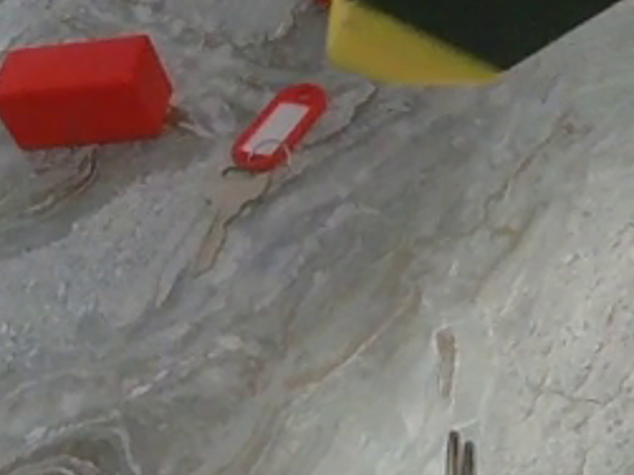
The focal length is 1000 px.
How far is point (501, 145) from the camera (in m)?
0.35
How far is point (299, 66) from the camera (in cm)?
40.4
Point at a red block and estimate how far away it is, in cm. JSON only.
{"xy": [79, 94], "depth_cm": 37.4}
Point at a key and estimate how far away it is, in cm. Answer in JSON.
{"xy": [236, 185], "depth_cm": 36.5}
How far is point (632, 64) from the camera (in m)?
0.37
